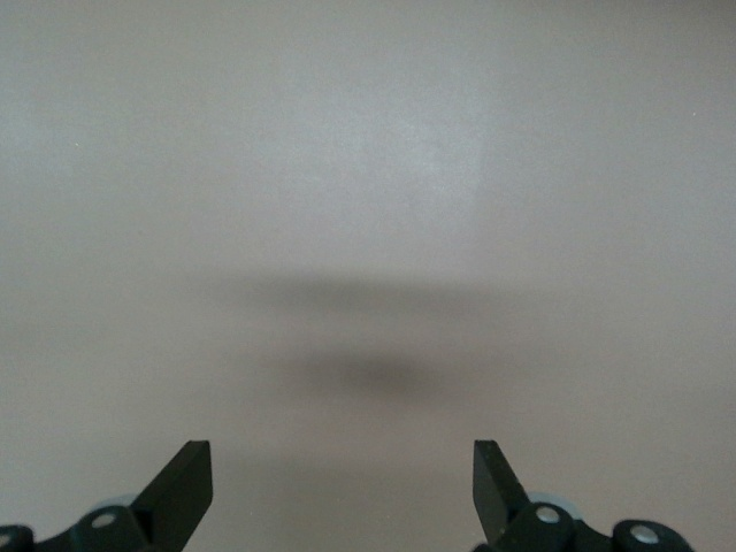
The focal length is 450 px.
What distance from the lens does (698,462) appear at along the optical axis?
17.46 inches

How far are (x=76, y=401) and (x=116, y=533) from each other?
445 millimetres

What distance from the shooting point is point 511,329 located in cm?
43.1

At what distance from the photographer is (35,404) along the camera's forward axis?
0.46 metres

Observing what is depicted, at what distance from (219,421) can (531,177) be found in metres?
0.39

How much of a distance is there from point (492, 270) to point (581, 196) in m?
0.11

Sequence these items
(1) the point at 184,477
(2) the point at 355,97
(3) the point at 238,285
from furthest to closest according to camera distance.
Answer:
(3) the point at 238,285, (2) the point at 355,97, (1) the point at 184,477

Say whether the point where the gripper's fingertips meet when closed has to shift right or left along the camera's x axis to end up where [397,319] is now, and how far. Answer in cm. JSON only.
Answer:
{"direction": "right", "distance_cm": 3.5}

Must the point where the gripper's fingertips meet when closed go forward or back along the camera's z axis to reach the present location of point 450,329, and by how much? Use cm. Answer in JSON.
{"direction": "forward", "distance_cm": 27.0}

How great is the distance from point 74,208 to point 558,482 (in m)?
0.56

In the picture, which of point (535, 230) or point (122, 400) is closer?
point (535, 230)

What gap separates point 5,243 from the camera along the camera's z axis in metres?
0.44

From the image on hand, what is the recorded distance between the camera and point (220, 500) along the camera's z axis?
47.0 cm

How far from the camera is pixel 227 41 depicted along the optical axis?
40.3 centimetres

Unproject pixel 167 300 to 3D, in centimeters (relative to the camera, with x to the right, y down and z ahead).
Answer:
(-20.3, 2.0, 44.1)

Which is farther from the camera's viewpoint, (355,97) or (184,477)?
(355,97)

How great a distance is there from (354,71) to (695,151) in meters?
0.32

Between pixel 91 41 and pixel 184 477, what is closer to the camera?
pixel 184 477

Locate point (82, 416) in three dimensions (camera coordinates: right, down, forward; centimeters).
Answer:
(-30.3, 14.2, 46.2)

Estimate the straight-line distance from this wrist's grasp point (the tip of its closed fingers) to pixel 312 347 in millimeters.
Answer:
282

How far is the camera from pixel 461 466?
453mm

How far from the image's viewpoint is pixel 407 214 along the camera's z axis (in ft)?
1.38

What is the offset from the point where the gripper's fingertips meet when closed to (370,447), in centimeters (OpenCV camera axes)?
(1.0, 10.8, 29.0)

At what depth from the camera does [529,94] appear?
1.311ft

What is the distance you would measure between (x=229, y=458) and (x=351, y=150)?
336 millimetres

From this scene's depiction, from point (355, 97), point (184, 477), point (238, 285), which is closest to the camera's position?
point (184, 477)

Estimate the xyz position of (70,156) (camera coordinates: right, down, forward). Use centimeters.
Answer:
(-28.9, -11.9, 42.4)
